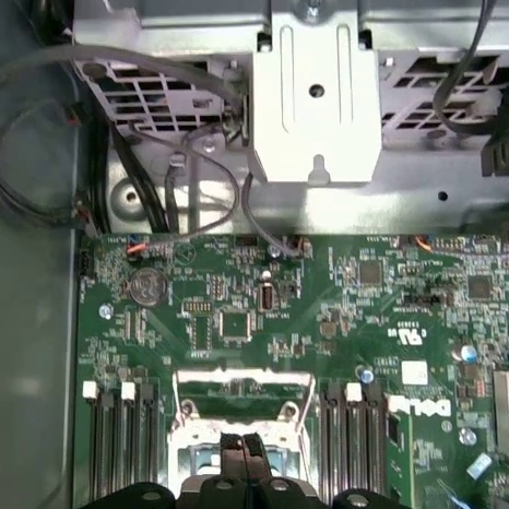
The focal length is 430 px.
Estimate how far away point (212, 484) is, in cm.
10.6
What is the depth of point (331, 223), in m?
0.253
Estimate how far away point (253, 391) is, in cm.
23.4
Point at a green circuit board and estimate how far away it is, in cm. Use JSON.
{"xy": [383, 317], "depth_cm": 23.4}
